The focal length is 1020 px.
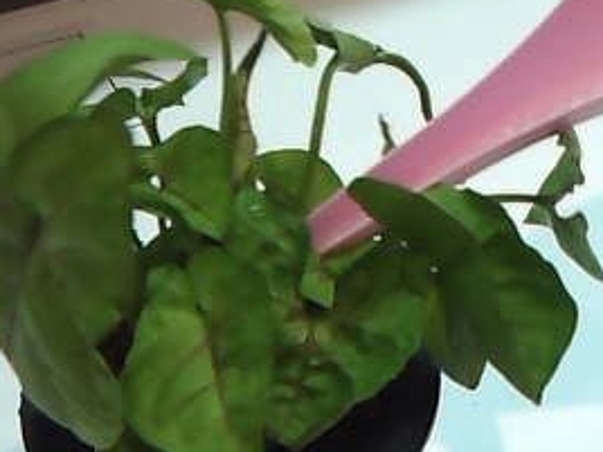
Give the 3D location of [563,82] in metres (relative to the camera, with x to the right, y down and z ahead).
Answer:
(0.080, -0.045, 0.308)

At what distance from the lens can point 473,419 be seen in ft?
1.541

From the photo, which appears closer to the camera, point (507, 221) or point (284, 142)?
point (507, 221)

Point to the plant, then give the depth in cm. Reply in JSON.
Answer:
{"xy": [226, 351], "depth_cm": 24.1}

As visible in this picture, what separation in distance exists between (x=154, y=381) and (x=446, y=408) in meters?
0.263

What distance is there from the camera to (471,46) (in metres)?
0.686

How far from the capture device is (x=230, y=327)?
0.245 meters

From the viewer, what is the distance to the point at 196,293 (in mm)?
252

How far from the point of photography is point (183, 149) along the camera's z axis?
0.939 ft

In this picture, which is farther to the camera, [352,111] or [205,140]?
[352,111]

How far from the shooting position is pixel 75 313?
203mm

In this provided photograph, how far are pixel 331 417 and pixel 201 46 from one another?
48.2 centimetres

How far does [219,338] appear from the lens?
0.797 ft

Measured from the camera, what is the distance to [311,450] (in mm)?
314

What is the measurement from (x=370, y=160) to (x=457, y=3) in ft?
0.595

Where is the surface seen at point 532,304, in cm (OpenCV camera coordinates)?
(6.0, 2.1, 26.3)

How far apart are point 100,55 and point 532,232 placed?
0.373 m

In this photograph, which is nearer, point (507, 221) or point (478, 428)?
point (507, 221)
